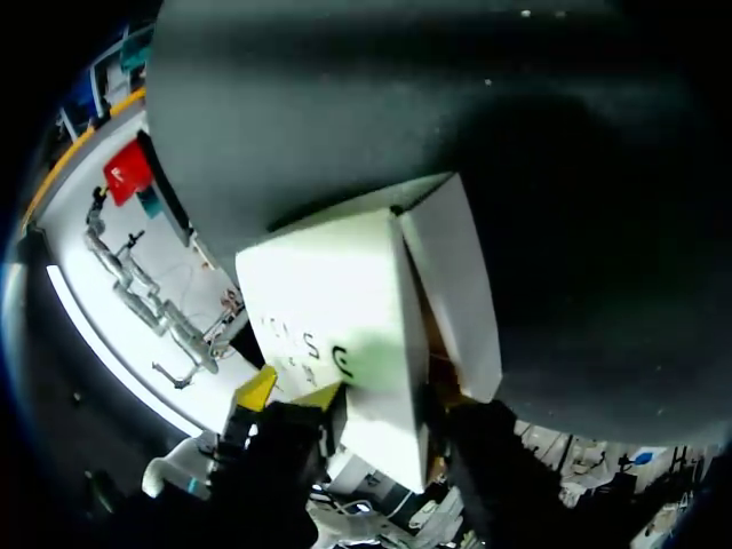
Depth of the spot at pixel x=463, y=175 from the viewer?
The depth is 79 mm.
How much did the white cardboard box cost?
Can't tell from the photo.
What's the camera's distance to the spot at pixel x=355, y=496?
Approximately 3859 mm.
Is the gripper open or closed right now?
Partly open, around the box.
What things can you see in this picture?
A white cardboard box with dark markings, a dark surface, gripper fingers with yellow parts, a red object, a grey robot arm and background clutter.
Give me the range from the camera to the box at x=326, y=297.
Estimated at 100 mm.
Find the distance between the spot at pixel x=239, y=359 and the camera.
2602 mm from the camera.
